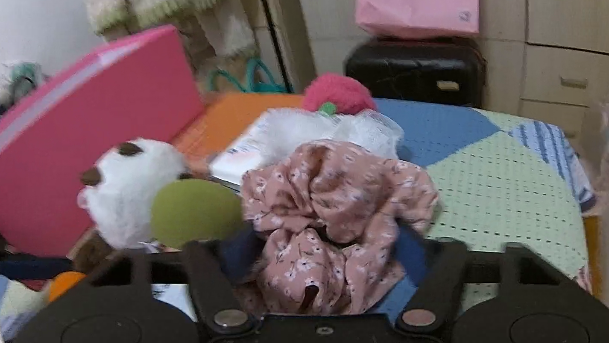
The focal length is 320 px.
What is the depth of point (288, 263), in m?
0.115
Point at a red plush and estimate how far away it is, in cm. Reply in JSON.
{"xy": [338, 95], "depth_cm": 21.8}
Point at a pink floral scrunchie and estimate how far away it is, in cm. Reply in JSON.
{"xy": [338, 191], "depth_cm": 13.0}
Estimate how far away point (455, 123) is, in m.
0.252
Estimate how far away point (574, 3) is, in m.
0.602
